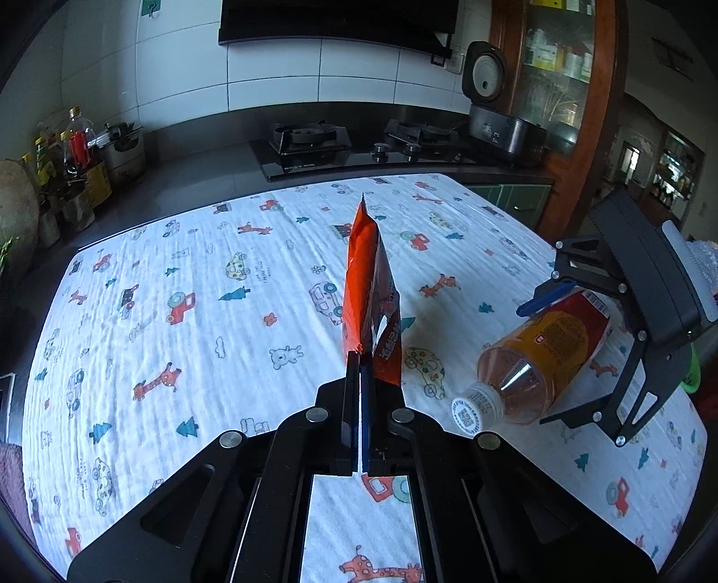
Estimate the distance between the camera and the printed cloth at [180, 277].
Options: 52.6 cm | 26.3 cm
26.3 cm
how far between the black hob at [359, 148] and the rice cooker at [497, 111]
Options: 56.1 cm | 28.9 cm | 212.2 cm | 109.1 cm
56.1 cm
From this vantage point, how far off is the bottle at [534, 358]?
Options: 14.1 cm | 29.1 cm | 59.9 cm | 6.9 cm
14.1 cm
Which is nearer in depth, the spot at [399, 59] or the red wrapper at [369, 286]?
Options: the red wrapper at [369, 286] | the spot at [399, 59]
the red wrapper at [369, 286]
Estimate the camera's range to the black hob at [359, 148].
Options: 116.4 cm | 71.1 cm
71.1 cm
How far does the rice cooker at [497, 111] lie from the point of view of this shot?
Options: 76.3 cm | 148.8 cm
76.3 cm
